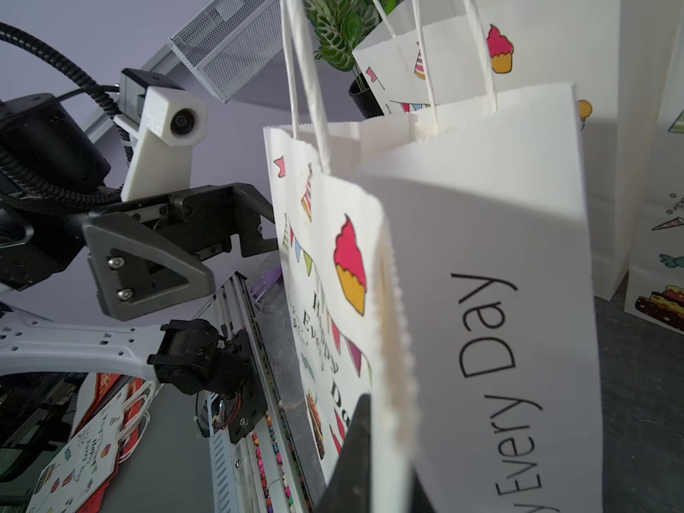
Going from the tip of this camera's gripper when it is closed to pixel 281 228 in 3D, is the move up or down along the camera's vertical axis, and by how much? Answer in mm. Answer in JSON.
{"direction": "up", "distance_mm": 65}

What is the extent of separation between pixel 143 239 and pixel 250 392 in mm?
391

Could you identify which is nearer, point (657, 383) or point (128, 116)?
point (128, 116)

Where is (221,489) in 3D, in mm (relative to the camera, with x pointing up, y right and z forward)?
(-309, -168, 439)

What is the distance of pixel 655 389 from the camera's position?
0.696 ft

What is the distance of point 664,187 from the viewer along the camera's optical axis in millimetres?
147

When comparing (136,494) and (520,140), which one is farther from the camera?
(136,494)

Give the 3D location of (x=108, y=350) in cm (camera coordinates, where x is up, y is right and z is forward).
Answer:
(-12.0, -31.8, 43.5)

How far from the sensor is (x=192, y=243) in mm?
236

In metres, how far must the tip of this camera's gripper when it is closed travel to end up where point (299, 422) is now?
0.37

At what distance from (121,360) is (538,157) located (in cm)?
52.9

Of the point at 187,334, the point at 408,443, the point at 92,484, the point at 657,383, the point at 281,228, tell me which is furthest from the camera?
the point at 92,484

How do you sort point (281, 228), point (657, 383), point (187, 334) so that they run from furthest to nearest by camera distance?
point (187, 334), point (657, 383), point (281, 228)

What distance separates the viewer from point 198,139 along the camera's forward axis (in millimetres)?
204

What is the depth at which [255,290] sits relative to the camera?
2.171 ft

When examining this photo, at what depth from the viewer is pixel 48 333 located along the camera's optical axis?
437 millimetres

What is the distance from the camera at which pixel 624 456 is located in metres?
0.21

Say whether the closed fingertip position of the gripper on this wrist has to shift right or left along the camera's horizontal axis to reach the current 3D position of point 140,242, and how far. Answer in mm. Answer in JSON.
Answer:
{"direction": "left", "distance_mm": 122}

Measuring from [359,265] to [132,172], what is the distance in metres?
0.19

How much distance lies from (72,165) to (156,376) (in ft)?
1.08

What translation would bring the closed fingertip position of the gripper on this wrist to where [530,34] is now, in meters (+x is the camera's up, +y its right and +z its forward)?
(0.161, 0.092, 0.048)

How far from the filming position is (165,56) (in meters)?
0.55

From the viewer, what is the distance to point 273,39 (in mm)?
488

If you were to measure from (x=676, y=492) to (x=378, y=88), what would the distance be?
0.38m

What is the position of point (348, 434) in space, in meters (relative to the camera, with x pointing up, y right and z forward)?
(-0.043, 0.002, 0.076)

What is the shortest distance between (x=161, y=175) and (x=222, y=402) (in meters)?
0.43

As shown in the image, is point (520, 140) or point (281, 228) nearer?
point (520, 140)
